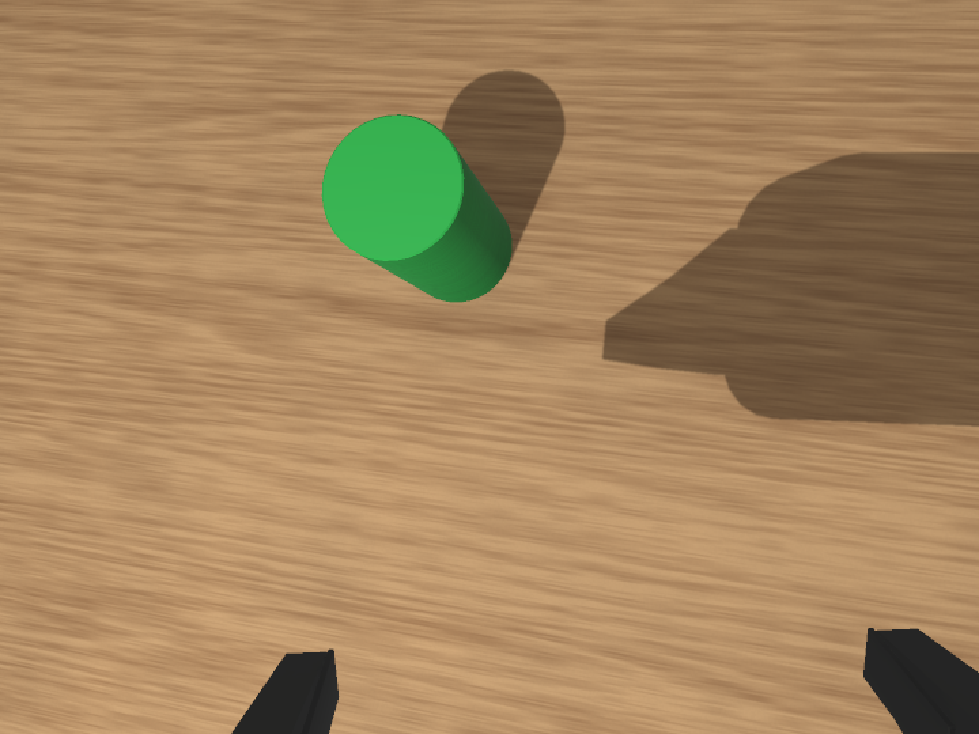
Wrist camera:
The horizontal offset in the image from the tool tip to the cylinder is 1.4 inches to the left.
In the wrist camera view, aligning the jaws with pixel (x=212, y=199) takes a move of 4.8 inches to the left and 2.4 inches up.
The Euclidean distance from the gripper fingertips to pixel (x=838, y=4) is 9.2 inches.
